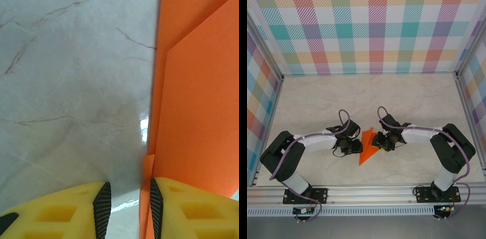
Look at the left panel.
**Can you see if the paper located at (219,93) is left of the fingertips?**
no

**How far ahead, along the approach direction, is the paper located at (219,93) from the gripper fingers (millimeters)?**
20 millimeters from the fingertips.

